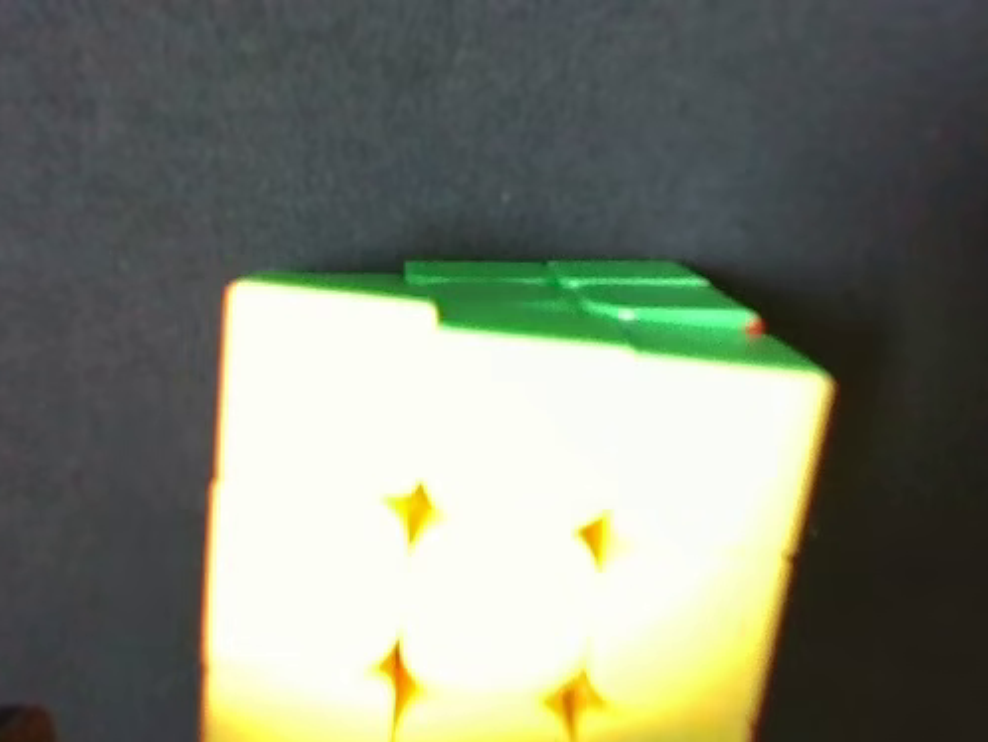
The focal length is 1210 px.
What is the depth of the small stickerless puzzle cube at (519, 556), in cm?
12.1
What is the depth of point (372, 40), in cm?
16.0
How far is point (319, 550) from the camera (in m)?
0.118
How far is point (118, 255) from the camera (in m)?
0.165
